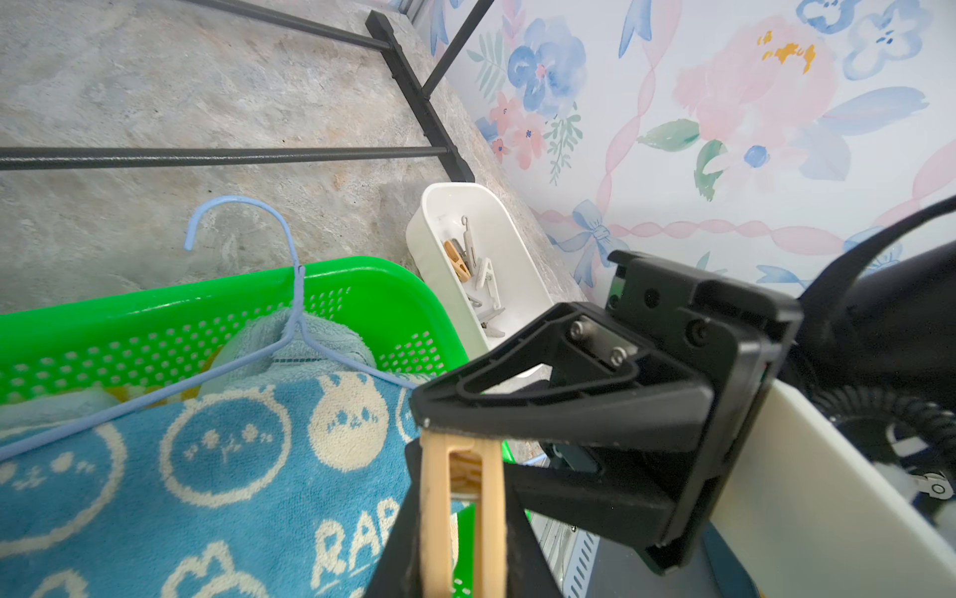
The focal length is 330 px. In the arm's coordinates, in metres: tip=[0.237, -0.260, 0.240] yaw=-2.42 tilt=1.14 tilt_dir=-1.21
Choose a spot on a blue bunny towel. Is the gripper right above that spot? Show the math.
Blue bunny towel: pixel (207, 467)
Where the gripper would land: (336, 508)
Offset right in the image ≈ -0.059 m
Offset up in the image ≈ 0.013 m
Image right, in the arm's axes = (cos(yaw), sin(yaw)) = (cos(-2.42), sin(-2.42)) = (-0.751, -0.661)
Image up, in the arm's axes = (-sin(yaw), cos(yaw)) = (0.661, -0.751)
Move = offset right × image right + offset up × image up = -0.059 × (-0.751, -0.661) + 0.013 × (0.661, -0.751) = (0.053, 0.029) m
Target = tip + move = (0.237, -0.260) + (0.053, 0.029) = (0.290, -0.231) m
Distance to move = √(0.053² + 0.029²) = 0.060 m
Lined up (within 0.02 m)? 0.060 ≥ 0.02, so no
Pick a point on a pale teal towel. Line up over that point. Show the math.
Pale teal towel: pixel (309, 337)
Where the gripper would land: (336, 508)
Offset right in the image ≈ -0.030 m
Offset up in the image ≈ 0.085 m
Image right, in the arm's axes = (cos(yaw), sin(yaw)) = (cos(-2.42), sin(-2.42)) = (-0.751, -0.661)
Image up, in the arm's axes = (-sin(yaw), cos(yaw)) = (0.661, -0.751)
Move = offset right × image right + offset up × image up = -0.030 × (-0.751, -0.661) + 0.085 × (0.661, -0.751) = (0.079, -0.044) m
Target = tip + move = (0.237, -0.260) + (0.079, -0.044) = (0.316, -0.304) m
Distance to move = √(0.079² + (-0.044)²) = 0.090 m
Already lined up (within 0.02 m)? 0.090 ≥ 0.02, so no
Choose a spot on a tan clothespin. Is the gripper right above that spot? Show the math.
Tan clothespin: pixel (431, 517)
Where the gripper would land: (336, 508)
Offset right in the image ≈ -0.022 m, ignoring height (the point only appears right of the landing spot because of the viewpoint)
Offset up in the image ≈ -0.006 m
Image right, in the arm's axes = (cos(yaw), sin(yaw)) = (cos(-2.42), sin(-2.42)) = (-0.751, -0.661)
Image up, in the arm's axes = (-sin(yaw), cos(yaw)) = (0.661, -0.751)
Move = offset right × image right + offset up × image up = -0.022 × (-0.751, -0.661) + (-0.006) × (0.661, -0.751) = (0.013, 0.019) m
Target = tip + move = (0.237, -0.260) + (0.013, 0.019) = (0.250, -0.241) m
Distance to move = √(0.013² + 0.019²) = 0.023 m
Lined up (within 0.02 m)? 0.023 ≥ 0.02, so no
